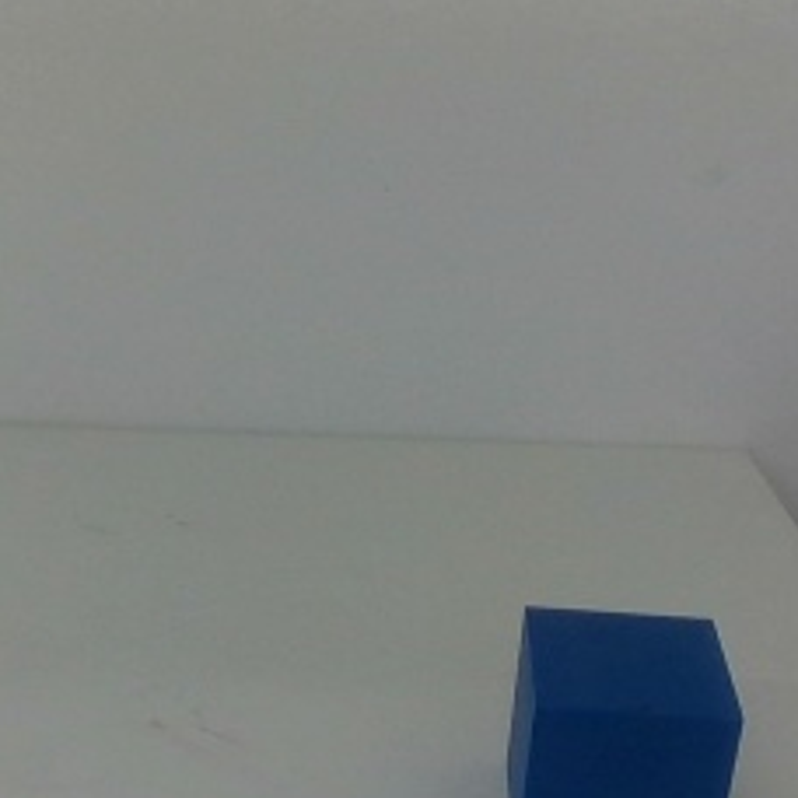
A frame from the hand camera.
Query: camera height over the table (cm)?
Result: The camera is at 24.1 cm.
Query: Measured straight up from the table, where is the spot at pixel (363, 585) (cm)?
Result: Its height is 0.0 cm.
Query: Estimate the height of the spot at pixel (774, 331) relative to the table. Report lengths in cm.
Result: It's 5.0 cm up.
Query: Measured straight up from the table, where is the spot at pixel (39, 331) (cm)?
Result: Its height is 3.9 cm.
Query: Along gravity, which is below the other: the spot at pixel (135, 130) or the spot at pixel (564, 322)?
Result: The spot at pixel (564, 322) is lower.
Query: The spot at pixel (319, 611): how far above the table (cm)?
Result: Its height is 0.0 cm.
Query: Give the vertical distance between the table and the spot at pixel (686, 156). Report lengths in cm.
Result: It's 11.7 cm up.
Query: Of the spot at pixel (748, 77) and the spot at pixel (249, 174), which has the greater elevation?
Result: The spot at pixel (748, 77) is higher.
